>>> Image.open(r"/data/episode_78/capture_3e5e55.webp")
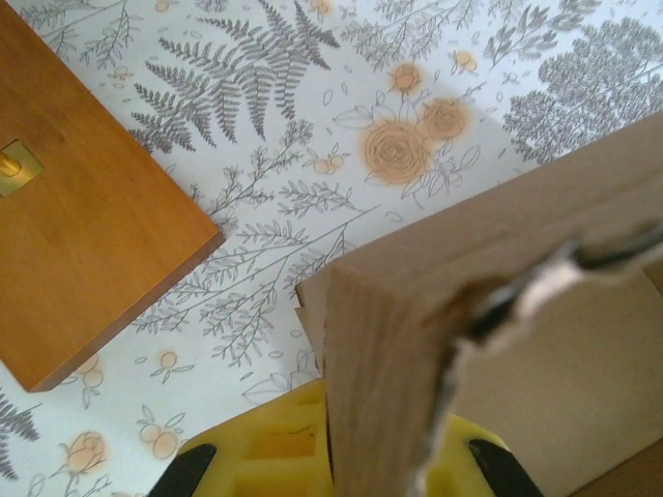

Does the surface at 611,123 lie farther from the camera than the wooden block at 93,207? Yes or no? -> yes
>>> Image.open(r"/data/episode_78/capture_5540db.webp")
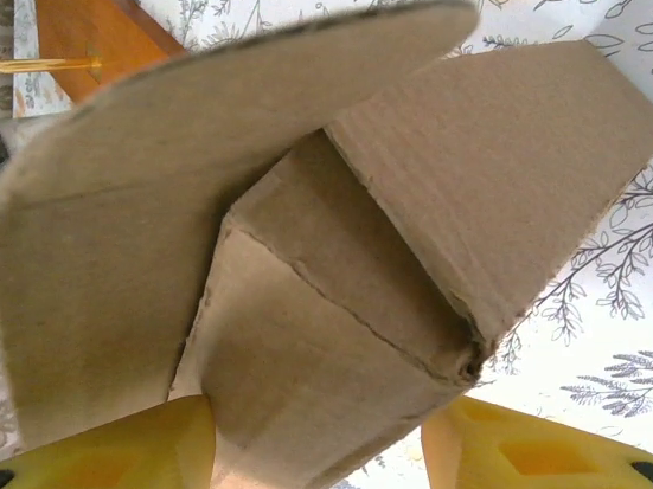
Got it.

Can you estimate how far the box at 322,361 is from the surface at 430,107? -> about 0.049 meters
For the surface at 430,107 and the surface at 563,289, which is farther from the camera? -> the surface at 563,289
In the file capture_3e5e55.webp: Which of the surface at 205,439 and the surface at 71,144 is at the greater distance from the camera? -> the surface at 71,144
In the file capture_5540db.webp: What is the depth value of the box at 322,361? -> about 0.070 meters
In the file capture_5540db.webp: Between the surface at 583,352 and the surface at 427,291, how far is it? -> about 0.161 meters
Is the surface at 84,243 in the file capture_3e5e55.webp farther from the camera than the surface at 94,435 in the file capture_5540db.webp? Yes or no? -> yes
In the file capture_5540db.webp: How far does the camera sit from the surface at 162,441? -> about 0.072 meters
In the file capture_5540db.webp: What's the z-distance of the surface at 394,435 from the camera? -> about 0.072 meters
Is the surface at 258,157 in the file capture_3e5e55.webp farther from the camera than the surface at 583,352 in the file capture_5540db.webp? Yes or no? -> yes
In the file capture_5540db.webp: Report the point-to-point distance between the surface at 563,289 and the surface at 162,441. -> about 0.170 meters
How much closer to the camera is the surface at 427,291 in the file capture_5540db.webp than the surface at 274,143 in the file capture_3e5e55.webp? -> 0.187 meters
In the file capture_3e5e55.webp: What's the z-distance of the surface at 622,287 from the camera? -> about 0.235 meters
